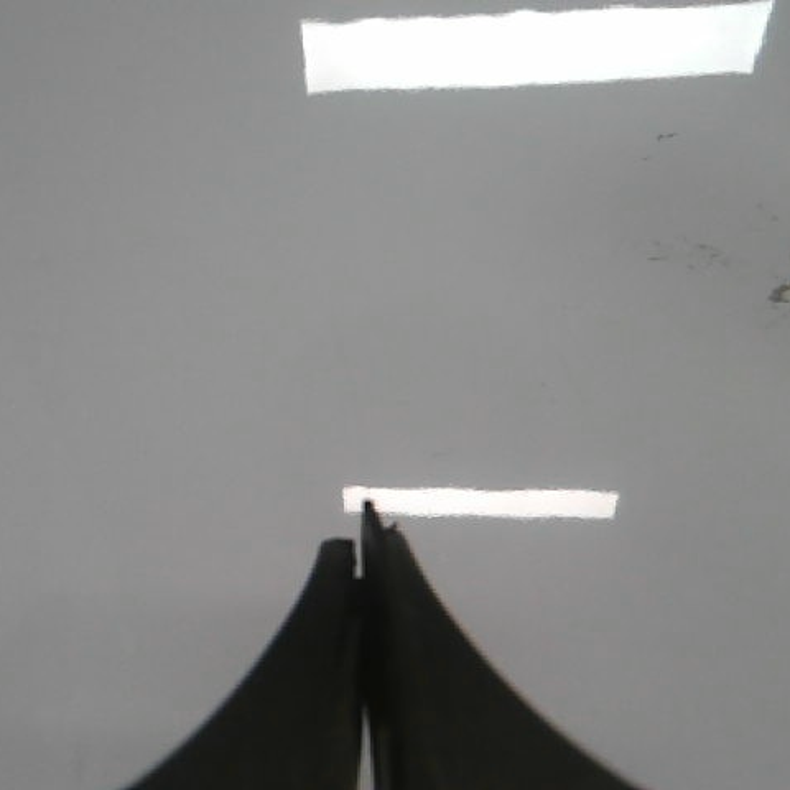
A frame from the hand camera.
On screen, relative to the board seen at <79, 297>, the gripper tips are lower.
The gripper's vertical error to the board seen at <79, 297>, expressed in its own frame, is 2.5cm down.
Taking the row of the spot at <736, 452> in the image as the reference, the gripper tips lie below it.
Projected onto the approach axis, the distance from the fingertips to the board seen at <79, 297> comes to 26.1cm.
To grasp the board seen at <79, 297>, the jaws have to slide left.
